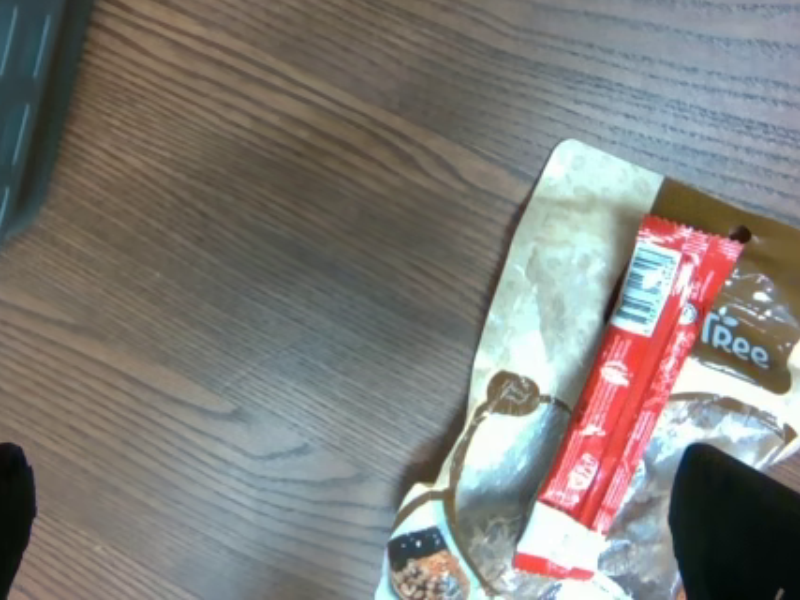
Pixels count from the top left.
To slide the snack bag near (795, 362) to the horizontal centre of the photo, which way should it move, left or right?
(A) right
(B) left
(B)
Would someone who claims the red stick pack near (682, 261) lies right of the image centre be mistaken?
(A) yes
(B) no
(B)
